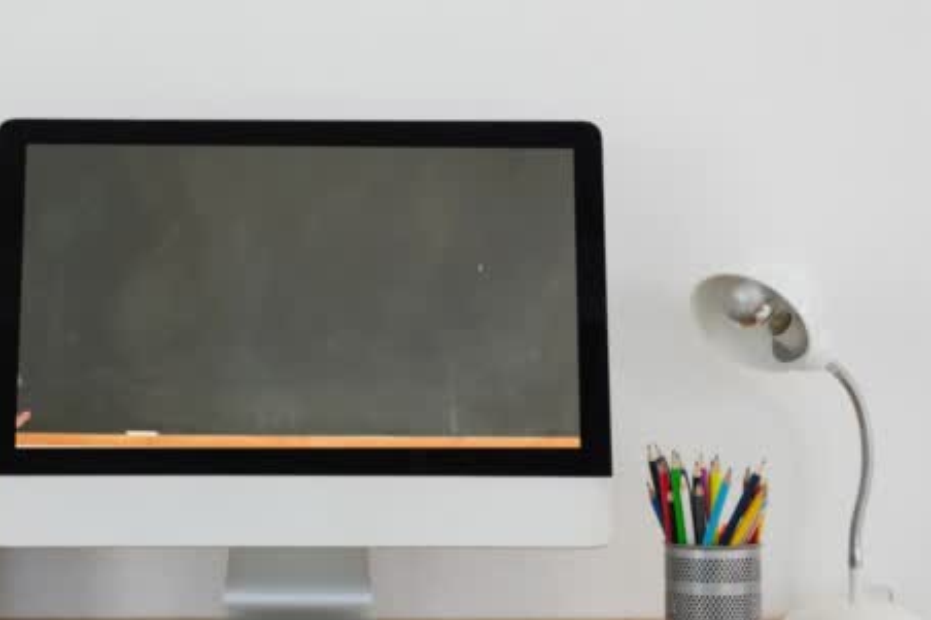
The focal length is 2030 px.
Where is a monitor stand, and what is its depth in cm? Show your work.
Pixel: (299, 588)
Endpoints: (227, 586), (373, 592)
Size in the image = sqrt((373 - 227)^2 + (592 - 586)^2) = 146 px
Physical size ≈ 12.6 cm
Distance from the camera = focal length * physical size / size in the image = 2030 * 12.6 / 146 = 175.2 cm
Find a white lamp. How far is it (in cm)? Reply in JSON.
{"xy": [796, 349], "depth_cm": 179.2}
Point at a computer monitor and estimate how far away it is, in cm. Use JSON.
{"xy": [299, 336], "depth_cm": 172.1}
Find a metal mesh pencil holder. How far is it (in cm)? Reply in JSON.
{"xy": [713, 608], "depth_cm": 162.7}
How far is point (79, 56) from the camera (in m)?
1.928
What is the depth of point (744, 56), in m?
1.939
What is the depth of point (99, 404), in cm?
170.9
